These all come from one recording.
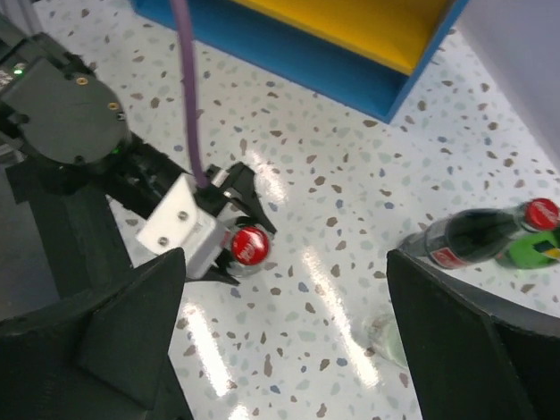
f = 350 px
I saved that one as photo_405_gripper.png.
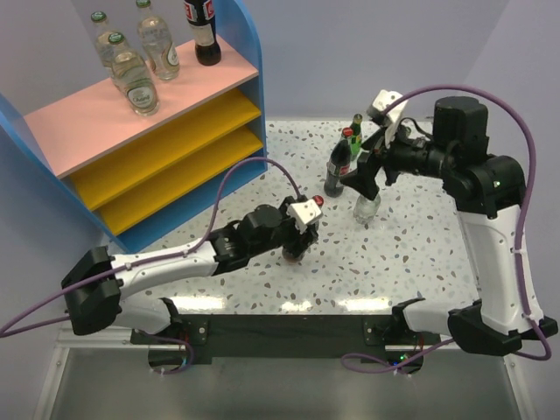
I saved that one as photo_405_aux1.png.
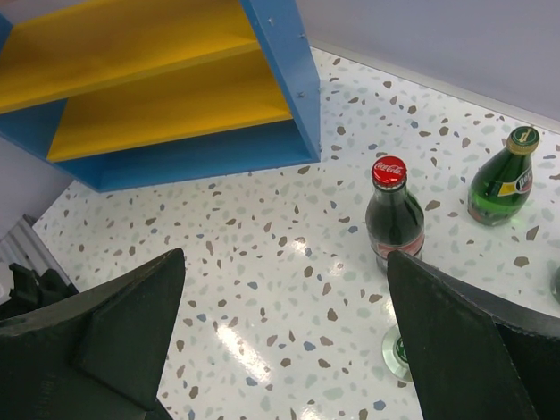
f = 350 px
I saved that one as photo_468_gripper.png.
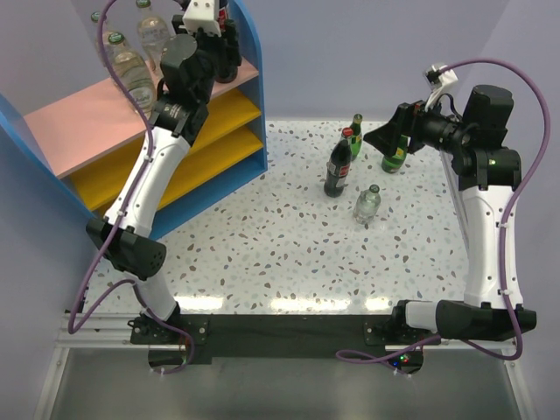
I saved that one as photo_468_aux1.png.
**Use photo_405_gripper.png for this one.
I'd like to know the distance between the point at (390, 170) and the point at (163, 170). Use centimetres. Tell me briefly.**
approx 40.7 centimeters

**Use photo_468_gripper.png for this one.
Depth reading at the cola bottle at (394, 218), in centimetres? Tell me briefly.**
Looks like 33.2 centimeters.

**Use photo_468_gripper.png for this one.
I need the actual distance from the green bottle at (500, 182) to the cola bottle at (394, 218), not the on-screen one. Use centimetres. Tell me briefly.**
About 17.2 centimeters.

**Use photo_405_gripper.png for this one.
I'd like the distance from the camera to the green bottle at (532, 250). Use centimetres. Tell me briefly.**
Close to 46.5 centimeters.

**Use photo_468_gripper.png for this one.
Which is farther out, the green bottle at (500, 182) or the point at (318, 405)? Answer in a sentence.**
The point at (318, 405) is the farther one.

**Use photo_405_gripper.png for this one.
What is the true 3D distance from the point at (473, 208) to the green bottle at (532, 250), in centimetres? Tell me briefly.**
roughly 12.5 centimeters

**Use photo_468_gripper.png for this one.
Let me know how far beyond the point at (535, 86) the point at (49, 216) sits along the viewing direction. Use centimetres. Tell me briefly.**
30.3 centimeters behind.

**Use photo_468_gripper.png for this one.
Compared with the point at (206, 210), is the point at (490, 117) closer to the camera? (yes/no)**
yes

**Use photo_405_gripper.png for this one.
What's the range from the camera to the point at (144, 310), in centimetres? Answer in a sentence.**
The camera is 10.7 centimeters from the point at (144, 310).

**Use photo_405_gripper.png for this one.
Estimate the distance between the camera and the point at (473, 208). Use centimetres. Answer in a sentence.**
The point at (473, 208) sits about 57.2 centimeters away.

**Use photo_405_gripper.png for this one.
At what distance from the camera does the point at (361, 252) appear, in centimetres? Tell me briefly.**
55.1 centimeters, roughly.

